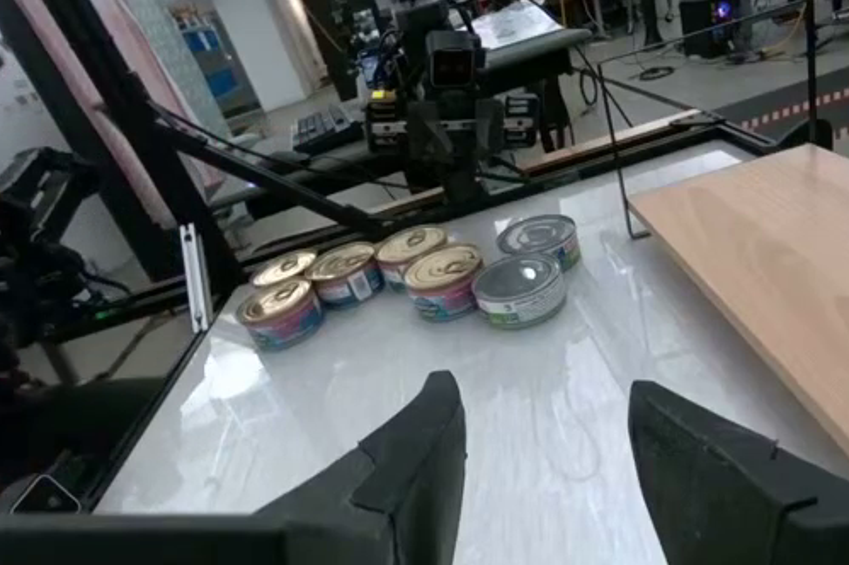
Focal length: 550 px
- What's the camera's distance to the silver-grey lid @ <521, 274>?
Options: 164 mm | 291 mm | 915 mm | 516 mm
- 516 mm
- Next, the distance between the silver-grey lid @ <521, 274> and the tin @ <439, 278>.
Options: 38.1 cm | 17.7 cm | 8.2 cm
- 8.2 cm
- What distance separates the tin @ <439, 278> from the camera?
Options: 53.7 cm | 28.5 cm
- 53.7 cm
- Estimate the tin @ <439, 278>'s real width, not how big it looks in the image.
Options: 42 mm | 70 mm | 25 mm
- 70 mm
